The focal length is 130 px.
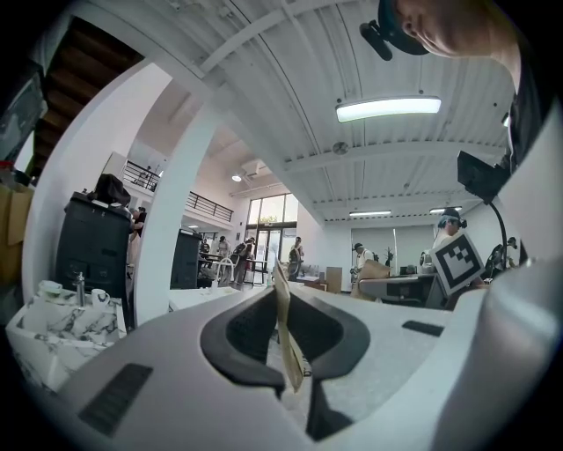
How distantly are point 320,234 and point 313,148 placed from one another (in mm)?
3723

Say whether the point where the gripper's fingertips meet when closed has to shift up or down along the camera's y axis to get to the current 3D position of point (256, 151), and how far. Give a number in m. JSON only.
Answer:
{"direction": "up", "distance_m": 1.105}

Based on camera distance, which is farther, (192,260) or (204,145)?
(192,260)

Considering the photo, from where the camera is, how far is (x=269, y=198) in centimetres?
675.2

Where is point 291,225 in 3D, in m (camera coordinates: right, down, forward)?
(0.471, 0.060, 5.927)

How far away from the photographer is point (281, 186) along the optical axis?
6436 millimetres

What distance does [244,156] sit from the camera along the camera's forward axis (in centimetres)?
541.4

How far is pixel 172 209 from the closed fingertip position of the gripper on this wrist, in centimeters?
93.2

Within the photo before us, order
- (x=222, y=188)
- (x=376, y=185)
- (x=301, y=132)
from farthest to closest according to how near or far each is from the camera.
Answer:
(x=222, y=188)
(x=376, y=185)
(x=301, y=132)

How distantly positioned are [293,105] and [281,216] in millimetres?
5063

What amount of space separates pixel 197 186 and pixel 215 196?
3.479 feet

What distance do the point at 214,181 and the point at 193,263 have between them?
6278 mm

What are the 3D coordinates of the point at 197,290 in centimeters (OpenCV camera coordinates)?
(-73.9, 58.9, 98.8)

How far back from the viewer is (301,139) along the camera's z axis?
5.828ft

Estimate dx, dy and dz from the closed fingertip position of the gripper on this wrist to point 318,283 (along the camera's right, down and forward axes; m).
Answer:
(0.826, 1.262, 2.618)

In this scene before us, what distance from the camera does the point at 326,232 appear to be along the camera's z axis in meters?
5.007

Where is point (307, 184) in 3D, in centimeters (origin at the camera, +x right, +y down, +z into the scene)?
(59.6, -88.9, 290.9)

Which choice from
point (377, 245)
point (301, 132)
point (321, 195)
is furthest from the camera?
point (377, 245)

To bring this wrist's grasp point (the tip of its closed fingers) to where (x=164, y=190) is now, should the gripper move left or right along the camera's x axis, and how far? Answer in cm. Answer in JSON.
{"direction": "left", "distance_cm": 73.3}

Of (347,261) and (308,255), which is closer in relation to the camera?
(347,261)

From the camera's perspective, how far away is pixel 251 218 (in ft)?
22.391

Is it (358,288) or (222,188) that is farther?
(222,188)

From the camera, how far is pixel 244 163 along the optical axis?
230.69 inches

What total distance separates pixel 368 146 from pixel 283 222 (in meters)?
4.734

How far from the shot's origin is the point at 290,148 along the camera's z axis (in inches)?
77.91

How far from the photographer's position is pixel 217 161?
5.712 m

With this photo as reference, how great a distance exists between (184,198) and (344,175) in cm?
267.8
